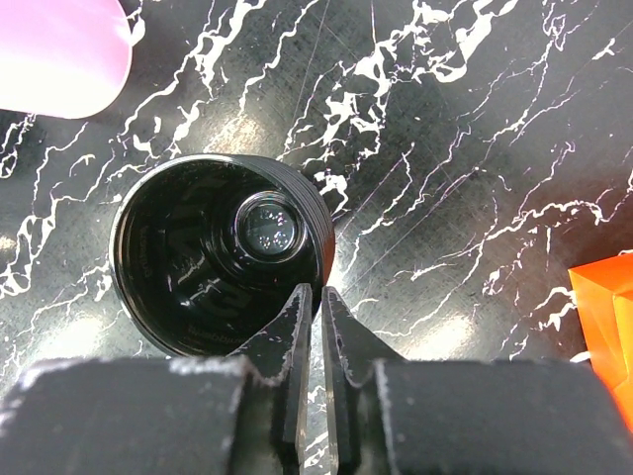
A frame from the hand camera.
**Question:** Report the depth value at the lidless cup seen at 179,277.
A. 319 millimetres
B. 123 millimetres
C. 514 millimetres
D. 198 millimetres
**Answer:** D

**Question:** Identify whichever of the spot at pixel 351,46 and the spot at pixel 10,143 lies farther from the camera.
A. the spot at pixel 351,46
B. the spot at pixel 10,143
**Answer:** B

**Question:** Pick the nearer of the spot at pixel 521,430 and the spot at pixel 49,230.
A. the spot at pixel 521,430
B. the spot at pixel 49,230
**Answer:** A

**Question:** Find the distance between the spot at pixel 97,444 and the camera.
A. 30 millimetres
B. 64 millimetres
**Answer:** A

**Question:** Camera distance of the spot at pixel 490,265?
A. 285 millimetres
B. 574 millimetres
C. 201 millimetres
D. 404 millimetres
**Answer:** A

**Question:** What's the distance to the spot at pixel 606,130 from the camera position?
A. 162 millimetres
B. 258 millimetres
**Answer:** B

